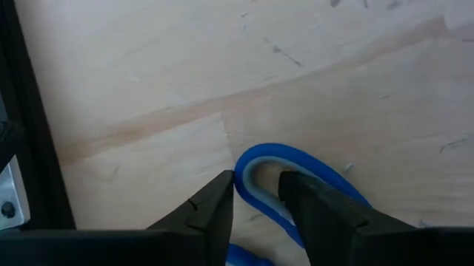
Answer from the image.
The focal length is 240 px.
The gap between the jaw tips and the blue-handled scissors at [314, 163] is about 0.030 meters.
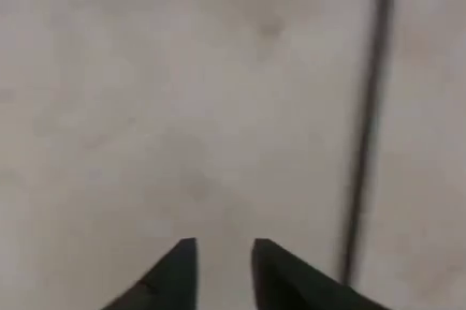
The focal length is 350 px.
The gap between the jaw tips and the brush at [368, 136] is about 0.080 meters.
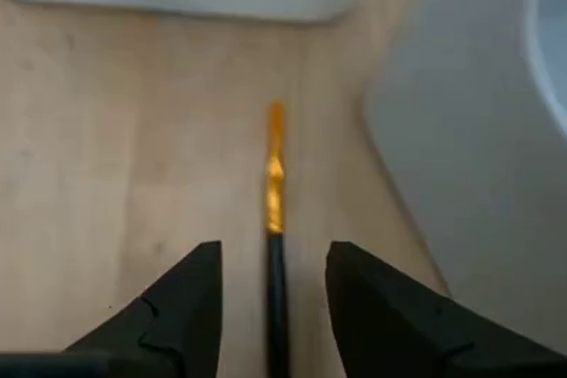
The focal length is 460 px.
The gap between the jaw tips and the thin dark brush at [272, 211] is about 0.013 meters.
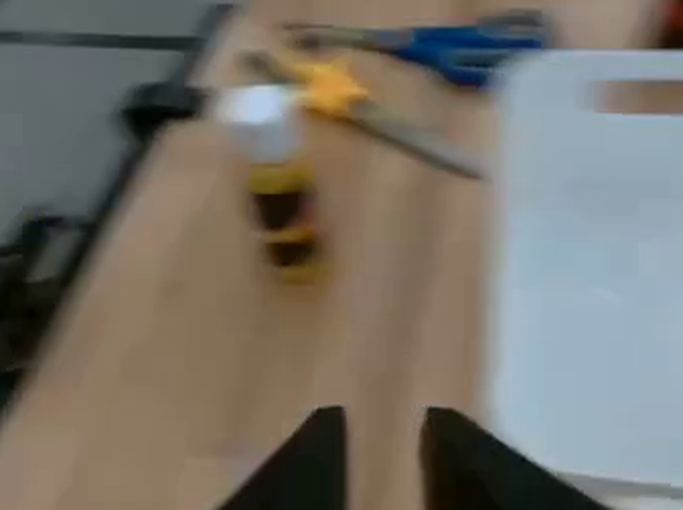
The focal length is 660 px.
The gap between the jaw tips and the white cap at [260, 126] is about 0.177 meters.
